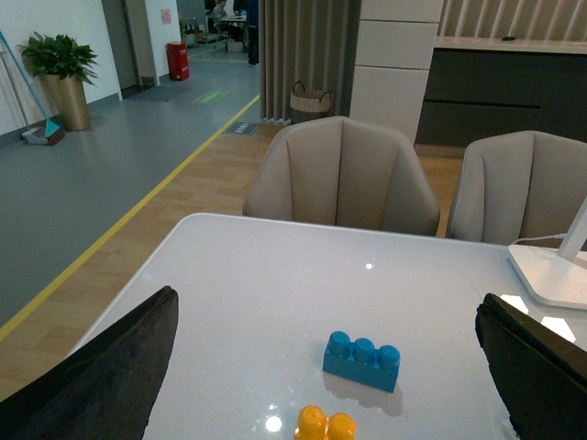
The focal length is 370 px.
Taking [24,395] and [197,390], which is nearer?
[24,395]

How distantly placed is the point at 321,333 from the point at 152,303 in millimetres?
486

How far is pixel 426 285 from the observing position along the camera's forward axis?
2.160 feet

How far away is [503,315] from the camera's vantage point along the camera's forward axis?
89 mm

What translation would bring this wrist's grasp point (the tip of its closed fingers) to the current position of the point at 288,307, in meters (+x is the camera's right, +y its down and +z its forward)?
(-0.016, 0.113, 0.496)

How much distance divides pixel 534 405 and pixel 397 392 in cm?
43.0

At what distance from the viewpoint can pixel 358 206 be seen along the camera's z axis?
88.4 centimetres

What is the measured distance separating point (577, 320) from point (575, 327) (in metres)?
0.022

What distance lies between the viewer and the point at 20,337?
4.614ft

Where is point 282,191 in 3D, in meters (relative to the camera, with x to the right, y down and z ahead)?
(-0.024, -0.082, 0.885)

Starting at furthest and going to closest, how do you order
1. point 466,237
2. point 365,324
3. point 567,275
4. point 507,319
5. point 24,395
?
1. point 466,237
2. point 567,275
3. point 365,324
4. point 507,319
5. point 24,395

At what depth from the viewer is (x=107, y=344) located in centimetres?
7.4

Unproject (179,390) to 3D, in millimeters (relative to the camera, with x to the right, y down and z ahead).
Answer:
(-143, 210, 460)

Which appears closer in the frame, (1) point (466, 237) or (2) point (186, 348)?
(2) point (186, 348)

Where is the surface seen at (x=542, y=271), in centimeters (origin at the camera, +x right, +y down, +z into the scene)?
(45.9, 8.6, 66.6)

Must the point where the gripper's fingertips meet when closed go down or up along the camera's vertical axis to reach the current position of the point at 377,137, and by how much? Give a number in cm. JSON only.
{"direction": "up", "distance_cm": 22.2}

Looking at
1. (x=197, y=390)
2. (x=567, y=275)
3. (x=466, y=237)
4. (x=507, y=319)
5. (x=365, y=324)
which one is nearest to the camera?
(x=507, y=319)

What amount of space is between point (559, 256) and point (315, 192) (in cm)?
51.6

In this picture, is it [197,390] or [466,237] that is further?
[466,237]

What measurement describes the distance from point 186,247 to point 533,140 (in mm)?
777

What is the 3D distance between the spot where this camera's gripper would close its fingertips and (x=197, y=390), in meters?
0.426

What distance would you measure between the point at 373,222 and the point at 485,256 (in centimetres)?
25.6

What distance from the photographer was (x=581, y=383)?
0.068 m

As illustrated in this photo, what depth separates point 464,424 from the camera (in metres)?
0.429

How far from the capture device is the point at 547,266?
0.681m

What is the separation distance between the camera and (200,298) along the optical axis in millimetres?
611

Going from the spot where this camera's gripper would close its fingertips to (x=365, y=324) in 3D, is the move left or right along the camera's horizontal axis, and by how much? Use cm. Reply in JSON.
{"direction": "right", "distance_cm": 10.3}
